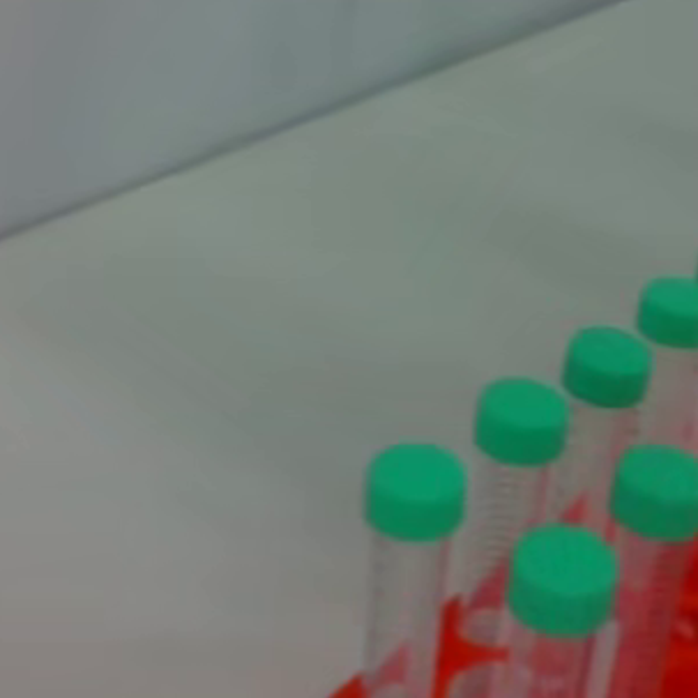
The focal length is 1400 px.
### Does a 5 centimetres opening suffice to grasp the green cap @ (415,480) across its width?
yes

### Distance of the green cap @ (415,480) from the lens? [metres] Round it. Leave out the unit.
0.29

